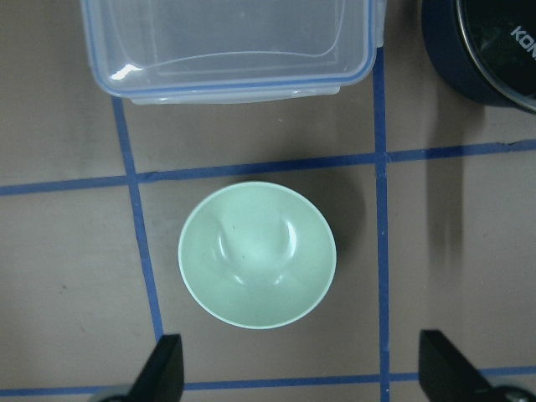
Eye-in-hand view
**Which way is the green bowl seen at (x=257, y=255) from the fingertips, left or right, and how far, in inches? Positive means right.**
-1.0

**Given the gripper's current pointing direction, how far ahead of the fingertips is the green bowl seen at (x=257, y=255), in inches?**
8.7

